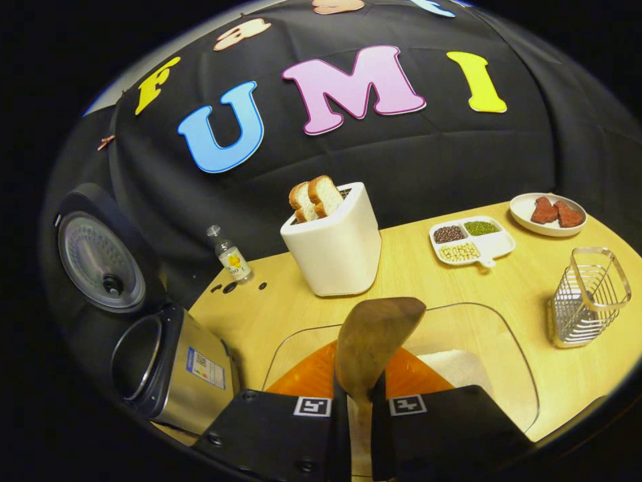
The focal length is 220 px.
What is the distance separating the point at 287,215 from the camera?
659 mm

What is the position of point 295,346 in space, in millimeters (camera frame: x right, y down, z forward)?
(-47, 191, 307)

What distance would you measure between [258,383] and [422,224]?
0.543 meters

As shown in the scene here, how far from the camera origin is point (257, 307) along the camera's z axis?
45.8 centimetres

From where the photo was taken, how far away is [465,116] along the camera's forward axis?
0.429m

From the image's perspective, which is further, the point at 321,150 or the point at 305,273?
the point at 321,150

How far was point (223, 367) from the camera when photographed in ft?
0.787

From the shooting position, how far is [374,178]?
0.573 metres

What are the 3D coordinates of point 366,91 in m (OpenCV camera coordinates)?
(0.100, -0.473, 0.445)

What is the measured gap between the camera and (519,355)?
0.127m

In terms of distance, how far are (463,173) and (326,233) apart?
0.528m

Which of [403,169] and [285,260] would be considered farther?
[285,260]

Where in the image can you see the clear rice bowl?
(495,348)

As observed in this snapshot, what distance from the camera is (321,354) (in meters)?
0.107

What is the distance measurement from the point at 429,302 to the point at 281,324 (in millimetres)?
270

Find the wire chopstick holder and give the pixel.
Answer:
(587, 298)

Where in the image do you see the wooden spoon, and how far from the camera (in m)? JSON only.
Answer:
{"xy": [372, 338], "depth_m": 0.082}

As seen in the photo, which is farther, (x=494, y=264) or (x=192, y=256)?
(x=192, y=256)

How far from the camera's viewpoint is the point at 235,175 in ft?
2.009

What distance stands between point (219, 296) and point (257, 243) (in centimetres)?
24.5
